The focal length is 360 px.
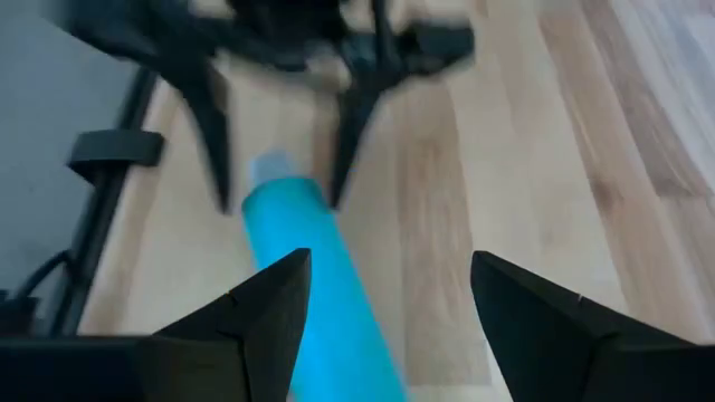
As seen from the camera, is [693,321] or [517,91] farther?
[517,91]

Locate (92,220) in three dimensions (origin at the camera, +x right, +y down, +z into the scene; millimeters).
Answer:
(-174, 11, 235)

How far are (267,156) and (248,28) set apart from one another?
0.336ft

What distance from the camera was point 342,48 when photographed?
0.17 metres

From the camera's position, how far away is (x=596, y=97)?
11.20 inches

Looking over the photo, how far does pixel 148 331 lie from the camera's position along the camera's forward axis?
0.21m

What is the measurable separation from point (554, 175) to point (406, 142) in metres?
0.11

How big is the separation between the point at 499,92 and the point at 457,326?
186 millimetres

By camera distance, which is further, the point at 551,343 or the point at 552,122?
the point at 552,122

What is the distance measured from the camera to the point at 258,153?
259 mm

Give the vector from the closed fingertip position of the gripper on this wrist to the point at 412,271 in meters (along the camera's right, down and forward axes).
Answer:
(0.023, 0.023, 0.113)

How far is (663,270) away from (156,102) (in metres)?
0.37

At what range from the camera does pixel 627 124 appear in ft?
0.90

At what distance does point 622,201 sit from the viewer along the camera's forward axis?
245 mm

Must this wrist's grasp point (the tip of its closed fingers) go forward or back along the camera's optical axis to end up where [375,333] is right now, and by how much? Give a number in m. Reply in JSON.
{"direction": "forward", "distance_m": 0.060}

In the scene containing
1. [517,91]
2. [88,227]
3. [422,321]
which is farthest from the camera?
[517,91]

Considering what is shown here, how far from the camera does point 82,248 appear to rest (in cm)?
22.6

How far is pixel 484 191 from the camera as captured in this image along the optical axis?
0.25 m

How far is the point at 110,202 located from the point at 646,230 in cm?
35.7

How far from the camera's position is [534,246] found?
230 millimetres

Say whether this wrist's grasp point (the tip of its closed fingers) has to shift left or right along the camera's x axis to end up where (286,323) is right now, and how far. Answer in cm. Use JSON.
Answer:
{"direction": "left", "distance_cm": 2.6}

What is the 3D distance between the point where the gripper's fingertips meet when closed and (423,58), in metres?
0.10

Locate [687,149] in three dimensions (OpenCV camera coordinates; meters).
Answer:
(0.243, -0.040, 0.264)

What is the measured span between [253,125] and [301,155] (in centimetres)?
4.6

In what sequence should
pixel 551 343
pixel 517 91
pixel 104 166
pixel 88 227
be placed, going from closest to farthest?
pixel 551 343
pixel 88 227
pixel 104 166
pixel 517 91

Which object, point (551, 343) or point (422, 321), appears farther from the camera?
point (422, 321)

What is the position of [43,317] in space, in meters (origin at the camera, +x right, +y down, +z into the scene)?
(-0.179, 0.065, 0.204)
